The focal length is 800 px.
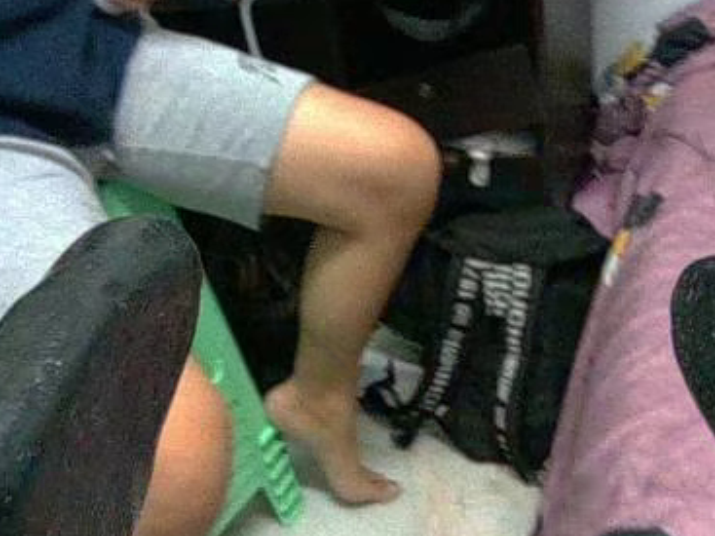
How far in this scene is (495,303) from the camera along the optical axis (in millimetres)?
1049

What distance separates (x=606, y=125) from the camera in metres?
1.25

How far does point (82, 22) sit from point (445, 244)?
546 millimetres

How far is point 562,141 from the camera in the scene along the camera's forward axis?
108.7 centimetres

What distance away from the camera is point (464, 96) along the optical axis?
1.02m

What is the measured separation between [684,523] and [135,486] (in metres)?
0.48

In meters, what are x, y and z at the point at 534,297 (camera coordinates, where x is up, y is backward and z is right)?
(-0.038, -1.025, 0.232)

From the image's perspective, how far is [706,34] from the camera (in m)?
1.12

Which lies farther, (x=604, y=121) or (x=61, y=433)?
(x=604, y=121)

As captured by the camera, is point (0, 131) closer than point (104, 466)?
No

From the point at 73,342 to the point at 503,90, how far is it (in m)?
0.98

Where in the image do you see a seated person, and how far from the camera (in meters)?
[57,125], 0.706 meters

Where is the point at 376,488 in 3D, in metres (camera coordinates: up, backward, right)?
(-0.295, -1.075, 0.026)

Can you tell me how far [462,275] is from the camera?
106.4cm

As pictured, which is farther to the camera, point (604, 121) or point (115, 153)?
point (604, 121)

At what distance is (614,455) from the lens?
57.1 centimetres

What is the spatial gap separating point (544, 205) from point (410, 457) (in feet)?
1.34

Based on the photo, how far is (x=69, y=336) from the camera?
0.07 m
